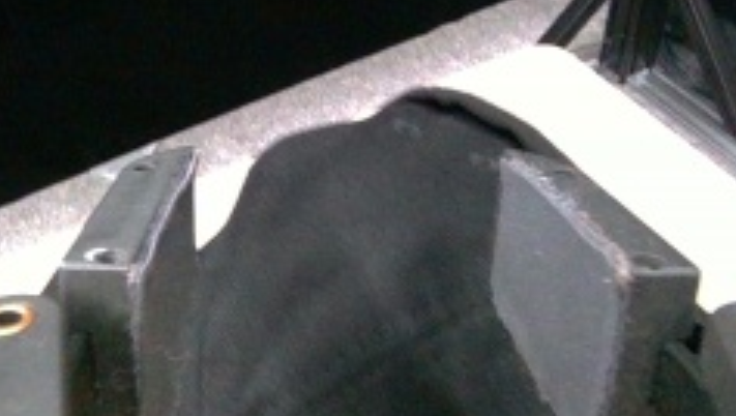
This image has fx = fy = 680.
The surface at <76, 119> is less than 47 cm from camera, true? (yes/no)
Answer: no
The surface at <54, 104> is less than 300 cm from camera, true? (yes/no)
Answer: yes
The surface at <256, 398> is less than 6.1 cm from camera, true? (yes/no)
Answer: no
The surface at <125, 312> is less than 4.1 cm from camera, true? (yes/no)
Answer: no
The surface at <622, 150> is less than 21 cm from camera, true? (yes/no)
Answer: no
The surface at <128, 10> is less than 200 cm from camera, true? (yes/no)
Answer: yes
